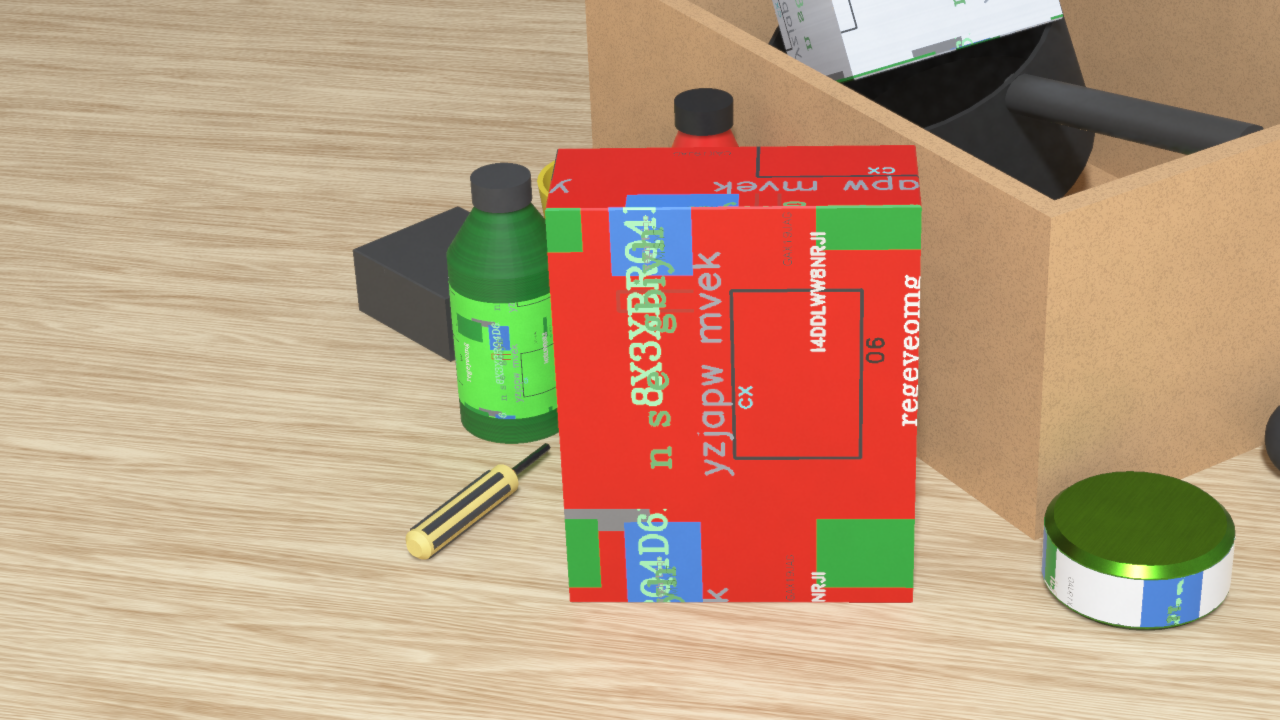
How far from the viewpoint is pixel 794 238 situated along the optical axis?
1020mm

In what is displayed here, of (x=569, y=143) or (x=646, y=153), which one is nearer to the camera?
(x=646, y=153)

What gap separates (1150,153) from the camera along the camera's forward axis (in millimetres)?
1442

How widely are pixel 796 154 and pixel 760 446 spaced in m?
0.13

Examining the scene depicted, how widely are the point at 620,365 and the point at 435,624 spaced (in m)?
0.15

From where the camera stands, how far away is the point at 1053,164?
1337 millimetres

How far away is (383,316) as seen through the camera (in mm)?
1352

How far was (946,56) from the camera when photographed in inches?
57.43

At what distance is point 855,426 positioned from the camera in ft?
3.49

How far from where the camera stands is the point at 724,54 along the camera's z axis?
1262 millimetres

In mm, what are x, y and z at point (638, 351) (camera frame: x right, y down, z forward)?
(-1, -4, 1051)

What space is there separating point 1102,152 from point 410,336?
0.45m

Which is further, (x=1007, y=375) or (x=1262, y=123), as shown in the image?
(x=1262, y=123)

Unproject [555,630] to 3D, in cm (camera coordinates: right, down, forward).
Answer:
(-3.8, 12.2, 110.2)

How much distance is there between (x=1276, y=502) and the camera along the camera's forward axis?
1.17 metres

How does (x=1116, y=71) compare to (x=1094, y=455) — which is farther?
(x=1116, y=71)

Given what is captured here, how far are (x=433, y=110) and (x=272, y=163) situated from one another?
0.12m
